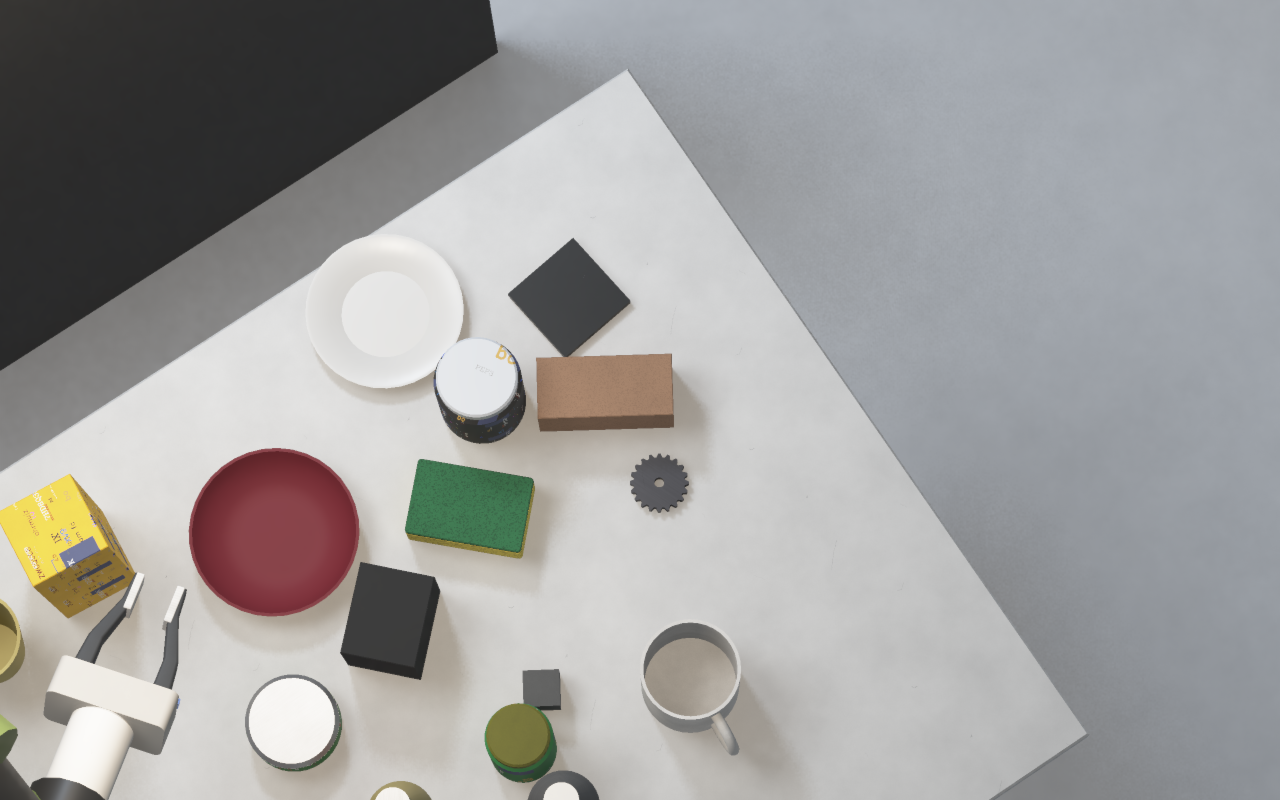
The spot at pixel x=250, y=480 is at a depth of 3.44 m.
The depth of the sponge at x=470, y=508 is 3.40 m.
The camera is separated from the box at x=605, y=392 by 3.40 m.
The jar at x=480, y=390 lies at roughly 3.35 m from the camera.
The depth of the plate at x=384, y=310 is 3.47 m.
